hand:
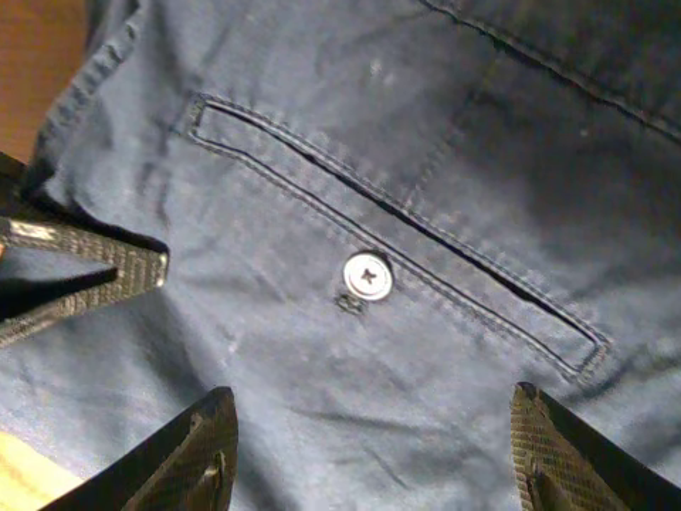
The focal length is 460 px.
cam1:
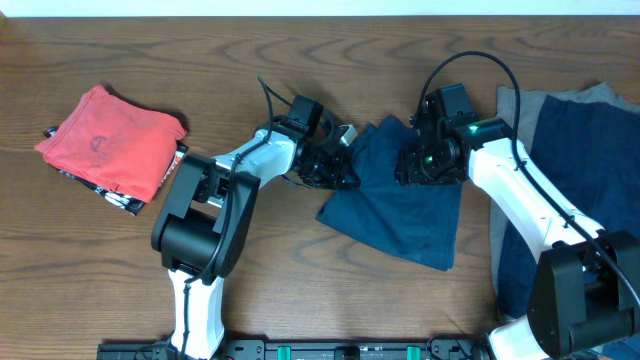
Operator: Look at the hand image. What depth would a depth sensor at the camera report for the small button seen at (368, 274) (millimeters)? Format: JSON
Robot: {"answer_mm": 160}
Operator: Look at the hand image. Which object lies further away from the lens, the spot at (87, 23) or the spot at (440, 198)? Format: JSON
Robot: {"answer": "spot at (87, 23)"}
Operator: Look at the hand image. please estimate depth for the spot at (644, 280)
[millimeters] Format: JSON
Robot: {"answer_mm": 136}
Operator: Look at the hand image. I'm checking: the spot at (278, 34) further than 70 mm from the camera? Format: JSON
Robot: {"answer": true}
